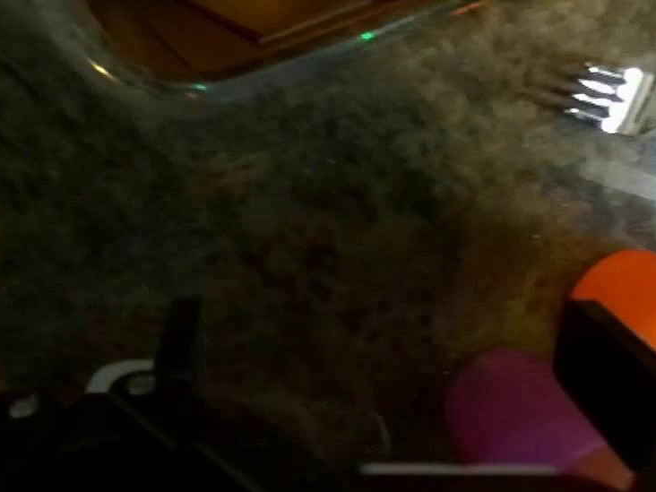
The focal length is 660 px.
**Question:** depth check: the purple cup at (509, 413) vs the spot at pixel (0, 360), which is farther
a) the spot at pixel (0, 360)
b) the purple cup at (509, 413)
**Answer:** b

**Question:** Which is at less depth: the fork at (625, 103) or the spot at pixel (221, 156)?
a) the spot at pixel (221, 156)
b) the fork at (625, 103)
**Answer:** a

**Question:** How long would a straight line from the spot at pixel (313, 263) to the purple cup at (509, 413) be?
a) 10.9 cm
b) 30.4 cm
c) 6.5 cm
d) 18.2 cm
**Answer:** a

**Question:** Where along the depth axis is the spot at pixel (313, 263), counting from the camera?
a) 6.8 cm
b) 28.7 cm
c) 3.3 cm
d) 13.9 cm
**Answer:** b

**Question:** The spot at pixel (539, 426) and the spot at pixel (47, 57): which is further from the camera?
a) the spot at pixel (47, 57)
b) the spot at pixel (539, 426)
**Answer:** b

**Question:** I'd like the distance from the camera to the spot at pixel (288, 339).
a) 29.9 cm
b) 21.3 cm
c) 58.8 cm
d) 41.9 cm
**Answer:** a

